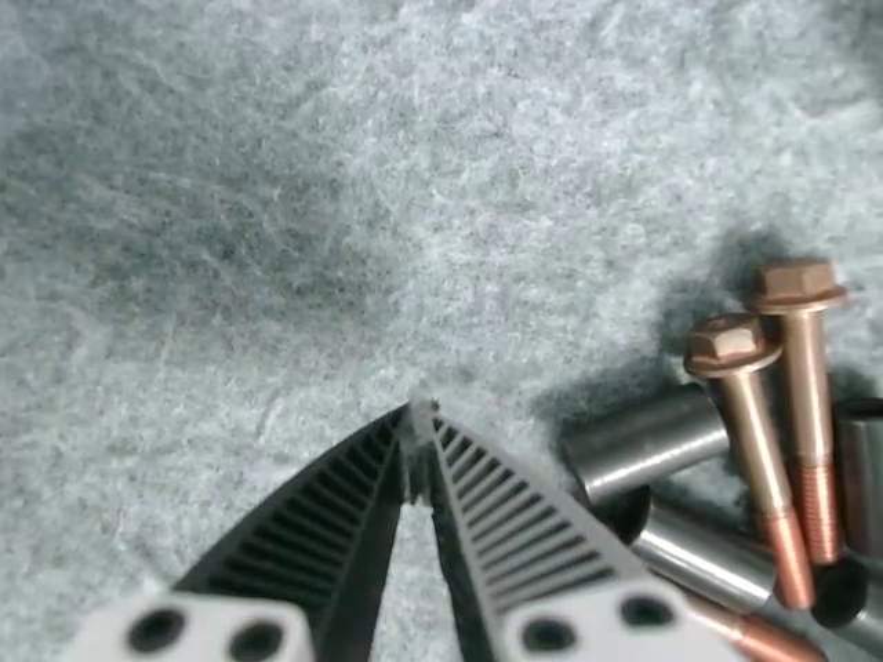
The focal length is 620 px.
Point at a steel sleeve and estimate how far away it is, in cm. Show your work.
Position in the image: (647, 444)
Edges: (572, 470), (718, 412)
Span in pixels = sqrt((718 - 572)^2 + (470 - 412)^2) = 157 px
True span ≈ 3.5 cm
Distance from the camera = focal length * true span / span in pixels = 620 * 3.5 / 157 = 13.8 cm
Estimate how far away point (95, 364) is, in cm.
14.8
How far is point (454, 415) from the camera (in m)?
0.151
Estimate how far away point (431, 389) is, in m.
0.150
